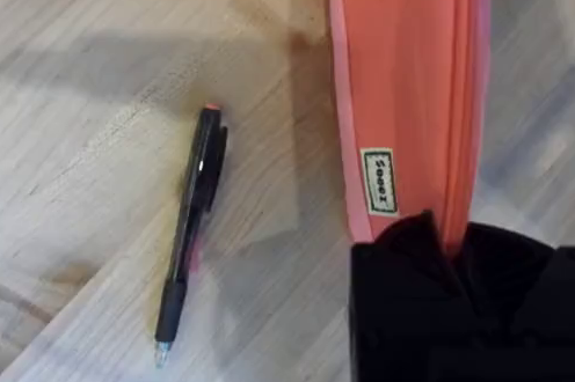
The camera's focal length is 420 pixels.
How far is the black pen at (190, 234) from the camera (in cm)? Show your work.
True size ≈ 14.3 cm
Edges: (163, 362), (217, 108)
Apparent size = sqrt((217 - 163)^2 + (362 - 108)^2) = 260 px
Distance from the camera = focal length * true size / apparent size = 420 * 14.3 / 260 = 23.1 cm
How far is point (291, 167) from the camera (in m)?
0.248
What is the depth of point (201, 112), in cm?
22.4
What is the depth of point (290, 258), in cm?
25.6
